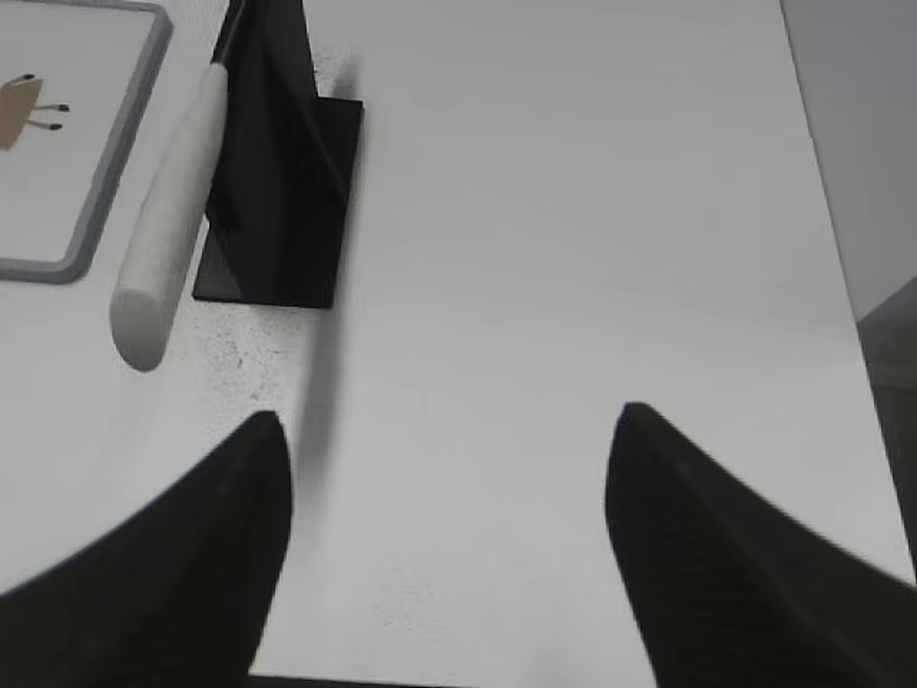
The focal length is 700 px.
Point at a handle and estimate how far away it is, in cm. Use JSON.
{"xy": [154, 271], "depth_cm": 23.7}
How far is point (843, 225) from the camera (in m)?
0.433
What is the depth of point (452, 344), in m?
0.391
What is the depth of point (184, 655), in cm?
7.5
